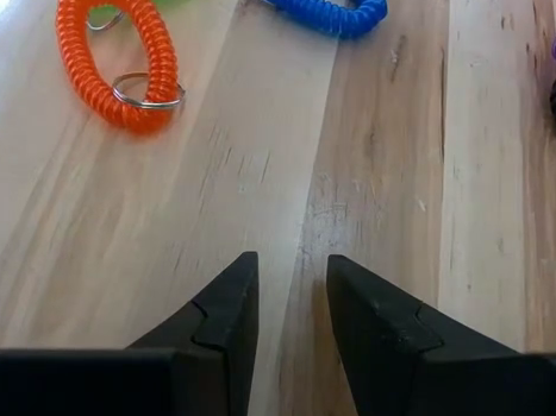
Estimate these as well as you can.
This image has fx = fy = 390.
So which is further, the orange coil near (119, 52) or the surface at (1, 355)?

the orange coil near (119, 52)

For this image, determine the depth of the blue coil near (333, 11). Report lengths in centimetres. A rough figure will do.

about 15 centimetres

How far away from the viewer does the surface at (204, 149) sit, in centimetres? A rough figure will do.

about 13 centimetres

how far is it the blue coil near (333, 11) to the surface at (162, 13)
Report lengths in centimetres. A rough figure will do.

about 7 centimetres

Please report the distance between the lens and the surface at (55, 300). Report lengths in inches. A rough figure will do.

about 4 inches

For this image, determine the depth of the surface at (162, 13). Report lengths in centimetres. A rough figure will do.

about 16 centimetres

